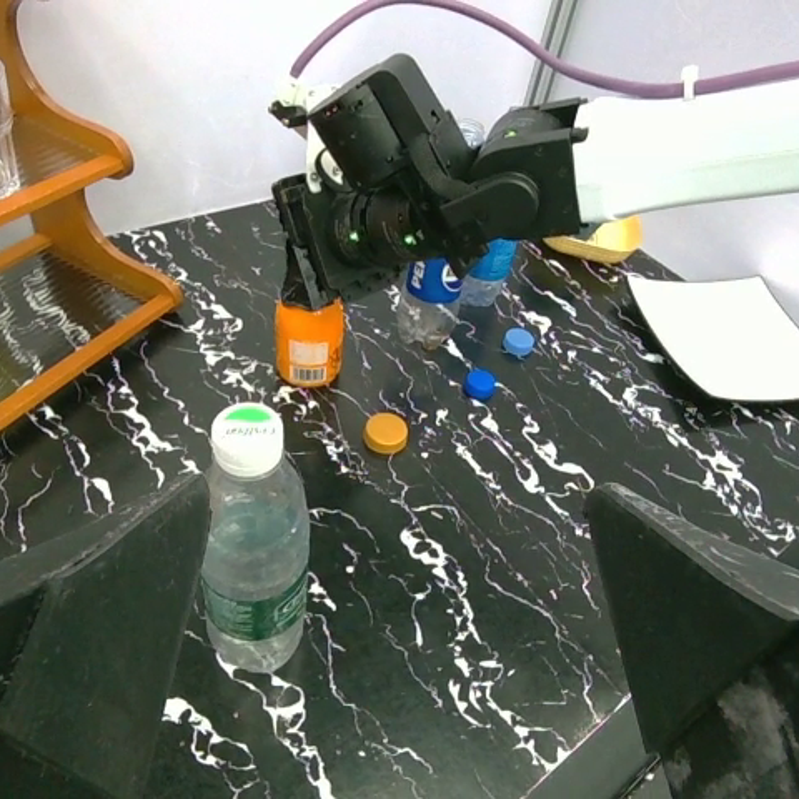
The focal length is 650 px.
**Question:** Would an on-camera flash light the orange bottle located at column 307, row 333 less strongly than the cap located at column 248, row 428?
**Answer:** yes

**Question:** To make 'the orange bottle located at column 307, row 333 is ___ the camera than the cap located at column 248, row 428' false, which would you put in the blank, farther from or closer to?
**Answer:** closer to

